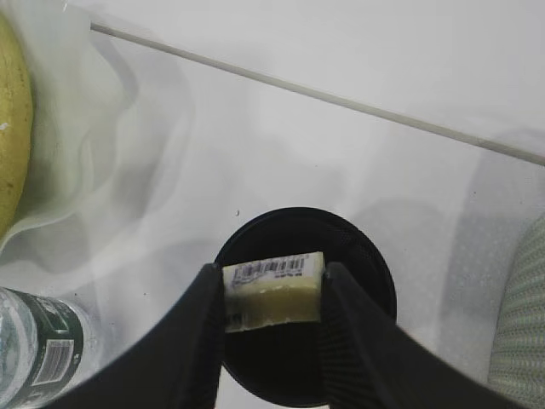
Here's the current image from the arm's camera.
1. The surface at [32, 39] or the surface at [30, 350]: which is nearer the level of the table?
It's the surface at [32, 39].
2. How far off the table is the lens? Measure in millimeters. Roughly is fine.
The camera is at 286 millimeters.
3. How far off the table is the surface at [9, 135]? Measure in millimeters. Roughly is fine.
It's 35 millimeters up.
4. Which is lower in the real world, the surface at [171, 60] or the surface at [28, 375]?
It's the surface at [171, 60].
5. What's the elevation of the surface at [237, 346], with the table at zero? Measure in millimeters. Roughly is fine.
It's 93 millimeters up.
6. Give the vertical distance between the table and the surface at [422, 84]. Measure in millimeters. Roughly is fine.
Its height is 0 millimeters.
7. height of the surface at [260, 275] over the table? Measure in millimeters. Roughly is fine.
Its height is 165 millimeters.
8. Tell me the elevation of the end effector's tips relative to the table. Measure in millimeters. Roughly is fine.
The drop is 164 millimeters.
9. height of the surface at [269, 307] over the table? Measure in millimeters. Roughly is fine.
It's 169 millimeters up.
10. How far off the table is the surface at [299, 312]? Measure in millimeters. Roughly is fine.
It's 169 millimeters up.
